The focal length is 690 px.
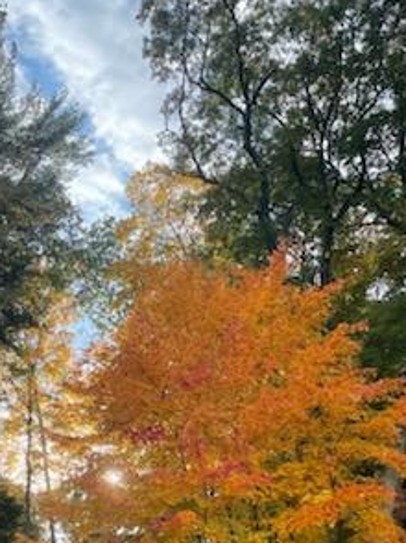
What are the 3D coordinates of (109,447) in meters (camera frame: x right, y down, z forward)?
(-1.28, 2.42, 9.19)

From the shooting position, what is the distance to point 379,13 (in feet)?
56.3

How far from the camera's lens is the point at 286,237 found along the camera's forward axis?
1816 centimetres

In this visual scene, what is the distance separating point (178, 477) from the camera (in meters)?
8.01

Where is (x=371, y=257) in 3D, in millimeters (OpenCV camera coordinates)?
(4774, -334, 19971)

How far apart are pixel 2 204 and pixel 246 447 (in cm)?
1285

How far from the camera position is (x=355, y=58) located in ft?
57.3

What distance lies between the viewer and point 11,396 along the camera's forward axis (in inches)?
1062

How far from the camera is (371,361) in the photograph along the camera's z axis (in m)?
14.7

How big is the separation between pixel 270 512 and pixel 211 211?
1217cm

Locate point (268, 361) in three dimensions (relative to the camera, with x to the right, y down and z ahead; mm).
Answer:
(867, 1205, 9136)

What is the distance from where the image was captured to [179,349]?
29.9ft

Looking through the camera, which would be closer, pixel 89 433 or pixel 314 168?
pixel 89 433

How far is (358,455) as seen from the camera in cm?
861

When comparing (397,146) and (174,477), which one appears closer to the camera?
(174,477)

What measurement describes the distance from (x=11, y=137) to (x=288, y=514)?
1550cm

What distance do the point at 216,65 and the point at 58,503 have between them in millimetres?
14069

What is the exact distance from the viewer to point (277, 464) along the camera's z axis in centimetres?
891

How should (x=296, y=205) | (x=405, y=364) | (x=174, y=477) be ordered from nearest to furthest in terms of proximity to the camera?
(x=174, y=477), (x=405, y=364), (x=296, y=205)

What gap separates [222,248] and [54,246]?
4.87m

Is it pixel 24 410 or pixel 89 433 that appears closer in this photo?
pixel 89 433

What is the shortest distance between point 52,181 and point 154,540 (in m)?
14.0

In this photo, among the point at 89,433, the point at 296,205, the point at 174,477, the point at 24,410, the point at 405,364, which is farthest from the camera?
the point at 24,410
